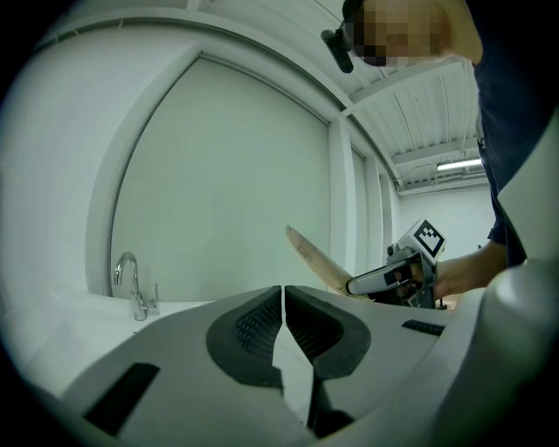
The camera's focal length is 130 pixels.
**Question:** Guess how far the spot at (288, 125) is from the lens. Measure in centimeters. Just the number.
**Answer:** 100.8

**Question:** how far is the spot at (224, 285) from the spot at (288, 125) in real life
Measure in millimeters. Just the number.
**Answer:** 1312

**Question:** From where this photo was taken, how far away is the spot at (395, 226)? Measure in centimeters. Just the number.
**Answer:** 241.9

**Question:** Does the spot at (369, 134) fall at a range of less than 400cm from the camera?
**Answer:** Yep

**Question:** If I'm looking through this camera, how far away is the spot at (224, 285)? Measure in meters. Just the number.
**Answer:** 0.647

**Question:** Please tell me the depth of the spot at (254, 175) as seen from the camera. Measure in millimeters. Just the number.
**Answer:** 800

